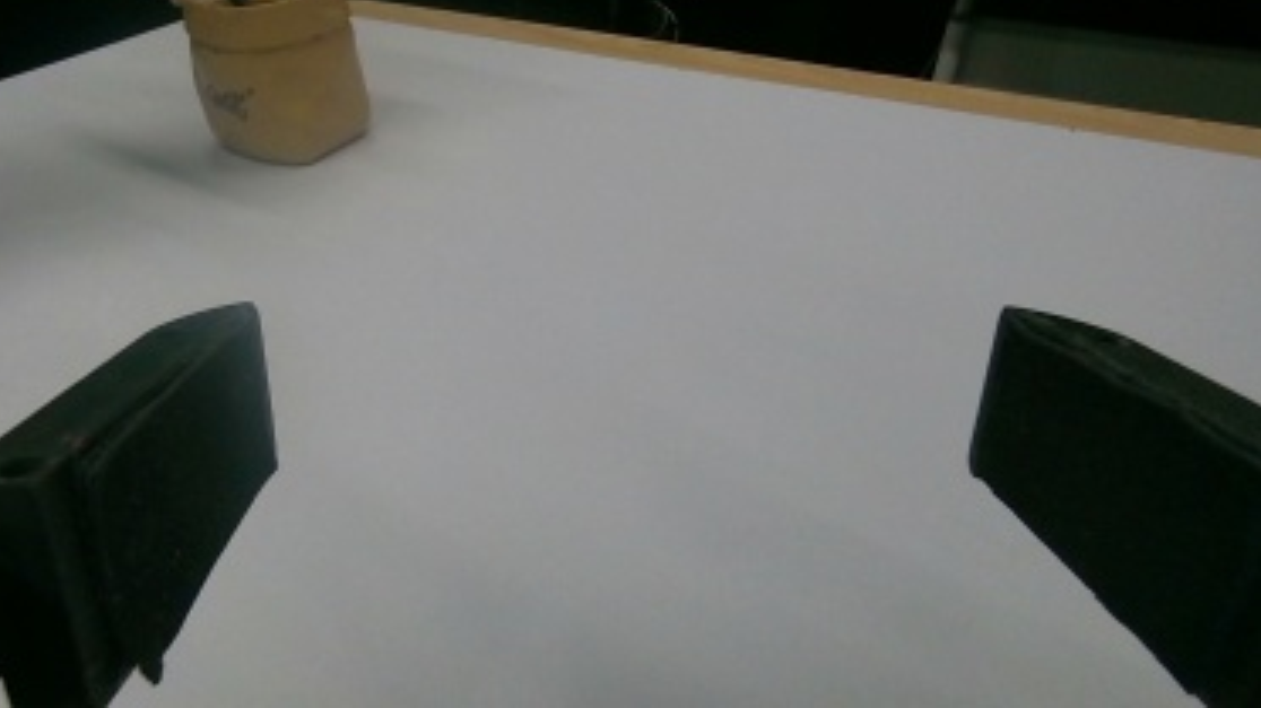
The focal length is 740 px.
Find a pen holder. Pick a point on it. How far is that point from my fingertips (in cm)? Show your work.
Where the fingertips would meet: at (612, 344), depth ≈ 11.2 cm
Pen holder: at (272, 45), depth ≈ 32.4 cm
Forward = object depth - fingertip depth = 32.4 - 11.2 = 21.2 cm
Right of the fingertips ≈ -13.3 cm
Down from the fingertips ≈ -11.9 cm
Distance = sqrt(forward^2 + right^2 + down^2) = sqrt(21.2^2 + (-13.3)^2 + (-11.9)^2) = 27.7 cm
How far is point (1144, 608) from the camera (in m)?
0.07
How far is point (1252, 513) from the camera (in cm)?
6.0
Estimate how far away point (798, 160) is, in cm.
33.5
